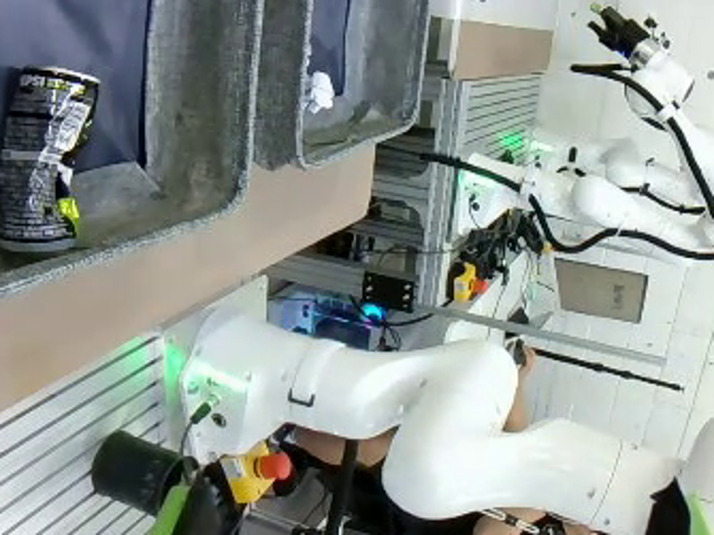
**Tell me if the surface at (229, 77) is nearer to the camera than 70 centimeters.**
Yes

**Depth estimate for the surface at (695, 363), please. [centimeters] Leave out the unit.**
344.6

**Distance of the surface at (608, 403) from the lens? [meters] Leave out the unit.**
3.652

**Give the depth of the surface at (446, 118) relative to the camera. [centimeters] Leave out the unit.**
189.8

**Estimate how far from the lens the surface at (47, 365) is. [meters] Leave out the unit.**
0.540

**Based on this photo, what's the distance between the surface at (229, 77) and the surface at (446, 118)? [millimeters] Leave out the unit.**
1386

